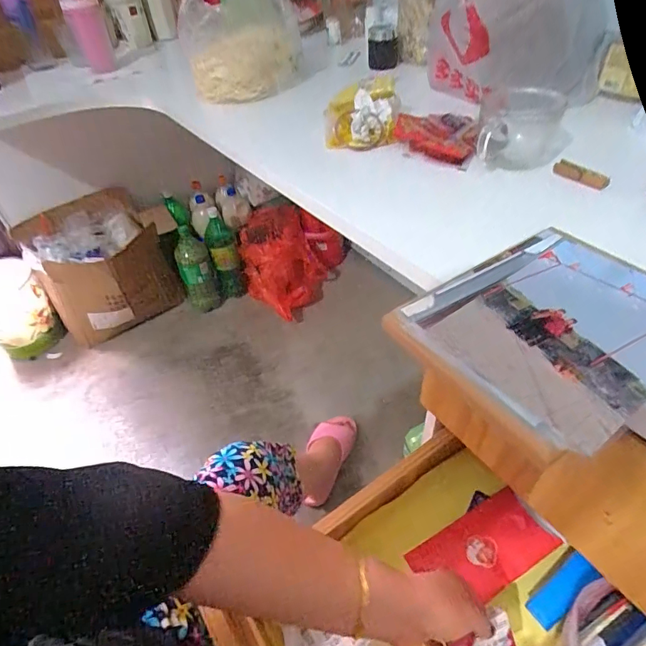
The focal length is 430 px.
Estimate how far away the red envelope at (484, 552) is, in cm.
50.4
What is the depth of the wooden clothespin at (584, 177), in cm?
49.4
